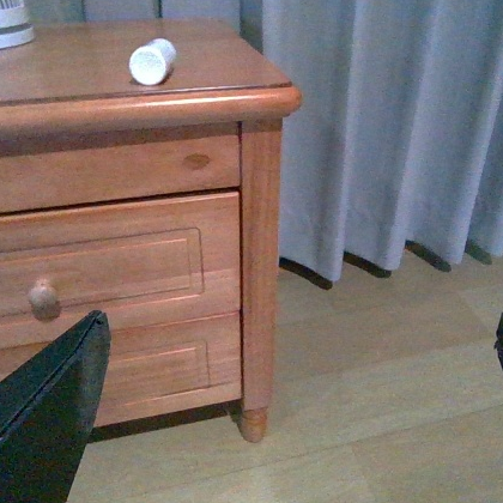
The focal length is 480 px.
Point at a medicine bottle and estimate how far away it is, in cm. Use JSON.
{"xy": [152, 62], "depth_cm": 39.0}
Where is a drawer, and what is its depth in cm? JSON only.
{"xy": [59, 277], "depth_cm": 44.8}
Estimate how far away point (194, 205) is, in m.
0.44
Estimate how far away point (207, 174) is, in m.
0.43
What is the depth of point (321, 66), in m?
0.78
